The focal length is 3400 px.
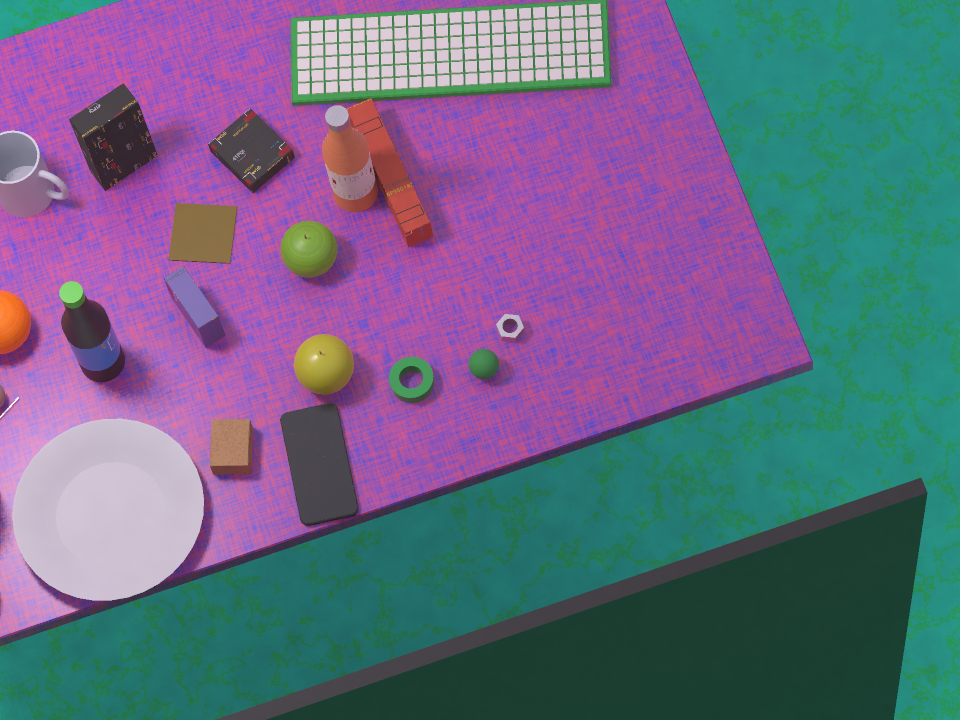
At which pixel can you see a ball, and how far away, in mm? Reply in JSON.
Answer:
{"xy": [483, 364], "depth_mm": 4421}

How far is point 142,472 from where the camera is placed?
174.57 inches

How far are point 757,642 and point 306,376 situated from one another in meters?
0.68

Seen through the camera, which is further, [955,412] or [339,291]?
[955,412]

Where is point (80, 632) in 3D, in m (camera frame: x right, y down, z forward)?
(-0.630, 0.430, 5.366)

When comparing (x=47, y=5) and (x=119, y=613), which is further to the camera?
(x=47, y=5)

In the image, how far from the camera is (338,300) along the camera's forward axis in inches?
177.61

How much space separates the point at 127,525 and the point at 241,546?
0.15 metres

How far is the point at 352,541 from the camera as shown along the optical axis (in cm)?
539.1

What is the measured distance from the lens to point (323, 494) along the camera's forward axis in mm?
4400

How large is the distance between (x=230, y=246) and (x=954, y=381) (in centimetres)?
140.8

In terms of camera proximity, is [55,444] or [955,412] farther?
[955,412]

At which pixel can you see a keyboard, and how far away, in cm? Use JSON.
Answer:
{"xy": [450, 52], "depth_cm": 462.3}

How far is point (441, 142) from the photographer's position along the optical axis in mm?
4589

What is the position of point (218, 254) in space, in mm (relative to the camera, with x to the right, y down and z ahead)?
(-349, -141, 4546)

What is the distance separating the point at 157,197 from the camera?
180.61 inches

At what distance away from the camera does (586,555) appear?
210.81 inches

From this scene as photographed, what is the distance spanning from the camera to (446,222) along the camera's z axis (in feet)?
14.91

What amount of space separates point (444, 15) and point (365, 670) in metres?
1.08
